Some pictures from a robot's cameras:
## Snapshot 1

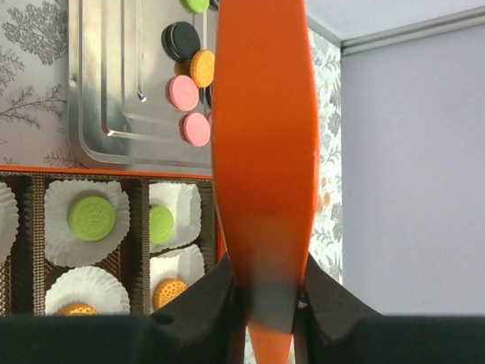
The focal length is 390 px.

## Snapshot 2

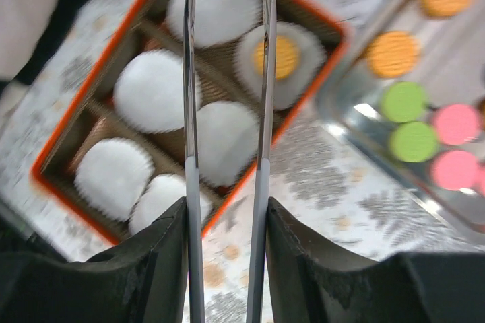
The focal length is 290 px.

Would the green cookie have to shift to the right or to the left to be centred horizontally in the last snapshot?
left

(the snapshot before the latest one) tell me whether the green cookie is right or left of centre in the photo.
left

